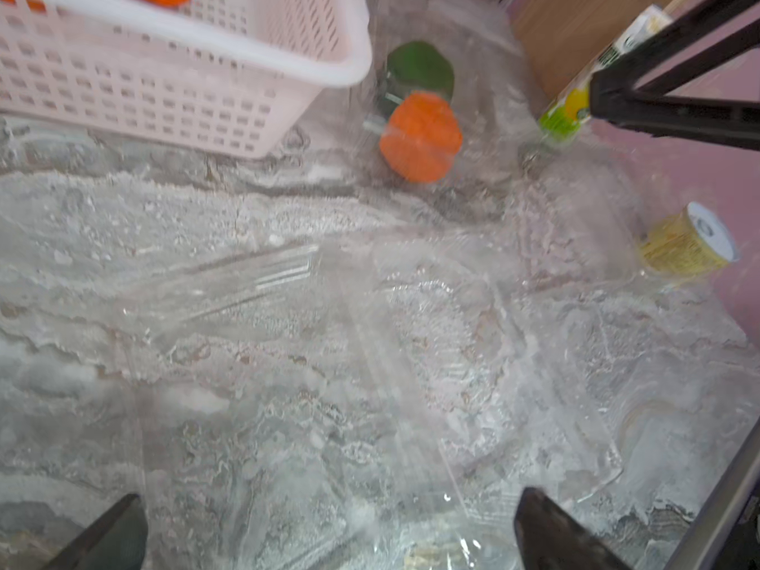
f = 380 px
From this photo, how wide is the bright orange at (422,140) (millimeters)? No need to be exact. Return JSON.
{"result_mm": 61}

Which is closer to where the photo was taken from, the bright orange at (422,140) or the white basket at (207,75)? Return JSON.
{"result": "white basket"}

